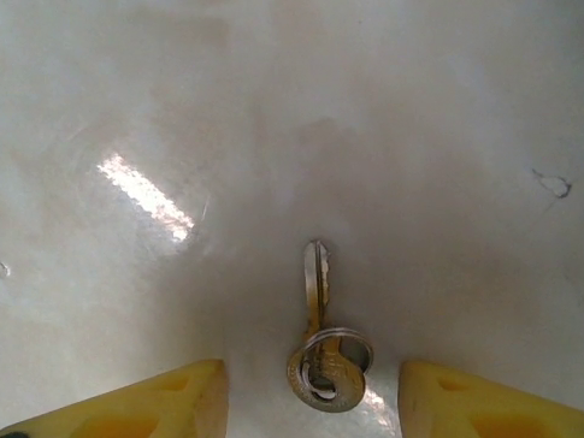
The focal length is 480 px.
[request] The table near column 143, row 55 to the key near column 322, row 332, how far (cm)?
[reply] roughly 6.0 centimetres
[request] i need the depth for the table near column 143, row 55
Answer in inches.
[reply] About 3.2 inches from the camera.
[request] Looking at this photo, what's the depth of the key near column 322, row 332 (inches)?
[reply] That's 3.6 inches.
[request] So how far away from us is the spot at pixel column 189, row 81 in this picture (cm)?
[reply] 8.2 centimetres or so.
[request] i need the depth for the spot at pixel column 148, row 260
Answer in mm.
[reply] The depth is 92 millimetres.
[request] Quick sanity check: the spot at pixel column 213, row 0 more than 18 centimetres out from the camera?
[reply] No.
